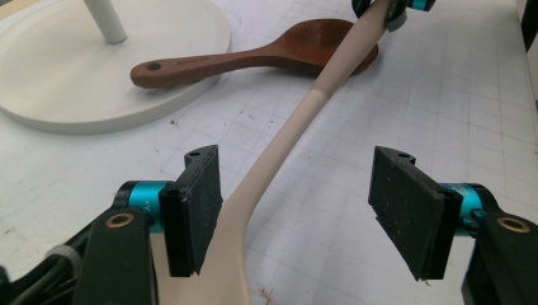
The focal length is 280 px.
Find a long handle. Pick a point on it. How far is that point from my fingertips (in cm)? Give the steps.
Where the fingertips would meet: pixel (292, 170), depth ≈ 11.4 cm
Long handle: pixel (165, 73), depth ≈ 19.8 cm
Ahead = object depth - fingertip depth = 19.8 - 11.4 = 8.4 cm
Right of the fingertips ≈ -8.4 cm
Down from the fingertips ≈ -6.5 cm
Total distance = √(ahead² + right² + down²) = √(8.4² + (-8.4)² + (-6.5)²) = 13.5 cm
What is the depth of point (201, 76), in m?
0.21
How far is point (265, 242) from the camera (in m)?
0.16
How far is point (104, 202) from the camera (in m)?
0.17
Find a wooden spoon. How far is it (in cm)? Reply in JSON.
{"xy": [301, 51], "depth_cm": 23.6}
